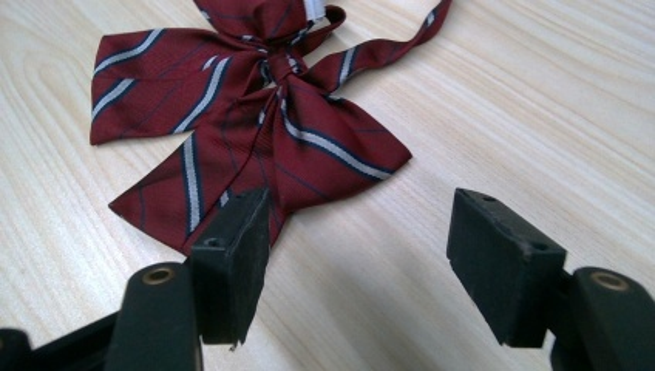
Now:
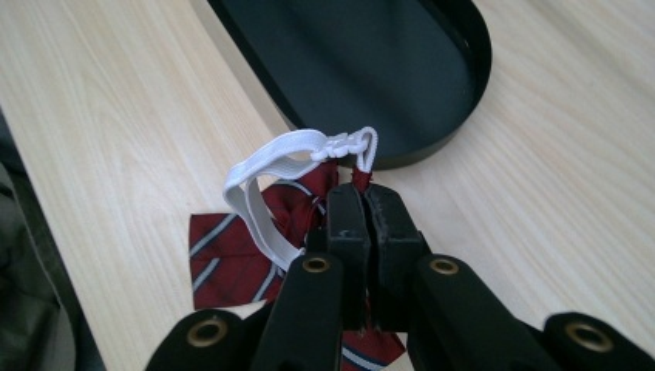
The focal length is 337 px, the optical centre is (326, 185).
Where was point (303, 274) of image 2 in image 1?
on the gripper
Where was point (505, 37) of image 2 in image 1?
out of view
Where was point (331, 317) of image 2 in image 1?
on the gripper
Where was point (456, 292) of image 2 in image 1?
on the gripper
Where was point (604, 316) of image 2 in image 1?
[648, 53]
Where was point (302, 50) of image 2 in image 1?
out of view
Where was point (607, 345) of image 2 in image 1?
on the gripper
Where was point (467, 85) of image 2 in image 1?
out of view
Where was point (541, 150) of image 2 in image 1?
out of view
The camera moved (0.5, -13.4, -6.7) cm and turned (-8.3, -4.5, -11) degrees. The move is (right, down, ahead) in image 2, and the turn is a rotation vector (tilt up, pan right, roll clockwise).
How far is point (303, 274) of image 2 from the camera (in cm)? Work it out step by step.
Same point in image 1: it moves with the camera, so can't triangulate
Depth ≈ 6.6 cm
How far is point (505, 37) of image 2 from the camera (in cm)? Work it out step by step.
Same point in image 1: out of view, so can't triangulate
Depth ≈ 26.1 cm
